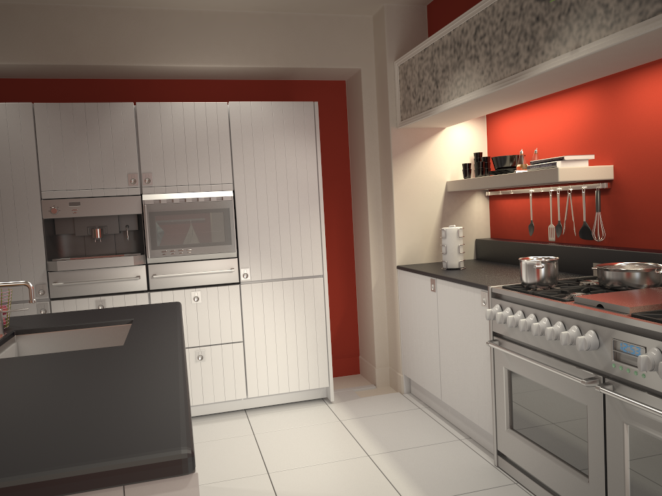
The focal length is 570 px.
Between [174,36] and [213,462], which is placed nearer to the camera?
[213,462]

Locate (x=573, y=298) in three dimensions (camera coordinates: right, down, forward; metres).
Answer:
(1.17, 0.26, 2.75)

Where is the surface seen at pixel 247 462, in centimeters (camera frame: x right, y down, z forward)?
(-50, 130, 342)

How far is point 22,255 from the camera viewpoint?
373 centimetres

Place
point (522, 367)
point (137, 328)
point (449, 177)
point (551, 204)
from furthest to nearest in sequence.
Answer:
point (449, 177) > point (551, 204) > point (522, 367) > point (137, 328)

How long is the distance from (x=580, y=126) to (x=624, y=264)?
103 centimetres

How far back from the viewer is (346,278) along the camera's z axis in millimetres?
5094

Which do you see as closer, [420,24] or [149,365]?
[149,365]

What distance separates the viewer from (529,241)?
13.2ft

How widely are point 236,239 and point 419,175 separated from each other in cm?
150

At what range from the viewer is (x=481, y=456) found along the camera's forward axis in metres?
3.33

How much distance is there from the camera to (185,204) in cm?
396

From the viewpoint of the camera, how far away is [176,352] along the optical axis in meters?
1.94

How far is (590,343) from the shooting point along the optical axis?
233 centimetres

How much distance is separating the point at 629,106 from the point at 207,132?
265 cm

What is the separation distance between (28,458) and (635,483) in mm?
2142

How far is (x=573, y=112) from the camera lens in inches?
142

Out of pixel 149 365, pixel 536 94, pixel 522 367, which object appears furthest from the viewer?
pixel 536 94

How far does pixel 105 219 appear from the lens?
3.98m

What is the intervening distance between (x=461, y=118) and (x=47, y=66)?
2.95 metres

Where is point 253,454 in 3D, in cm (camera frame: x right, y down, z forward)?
(-47, 129, 352)

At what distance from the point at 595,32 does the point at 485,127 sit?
2264 millimetres
